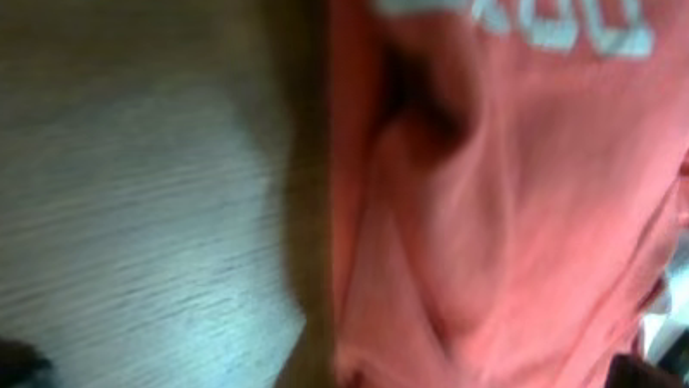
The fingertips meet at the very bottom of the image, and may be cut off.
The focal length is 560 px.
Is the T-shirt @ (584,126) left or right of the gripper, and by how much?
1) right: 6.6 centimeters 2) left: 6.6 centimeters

1

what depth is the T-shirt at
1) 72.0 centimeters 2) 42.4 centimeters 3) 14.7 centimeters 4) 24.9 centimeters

3

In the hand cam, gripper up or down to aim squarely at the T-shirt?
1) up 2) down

1

